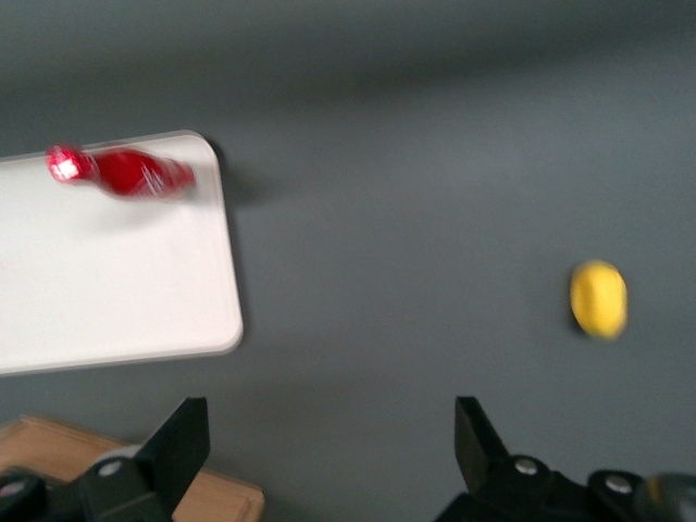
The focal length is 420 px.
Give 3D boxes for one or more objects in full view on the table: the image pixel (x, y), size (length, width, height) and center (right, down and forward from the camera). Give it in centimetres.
- yellow lemon: [598, 291]; [8.6, 5.1, 4.1]; [28.5, 4.4, 47.5] cm

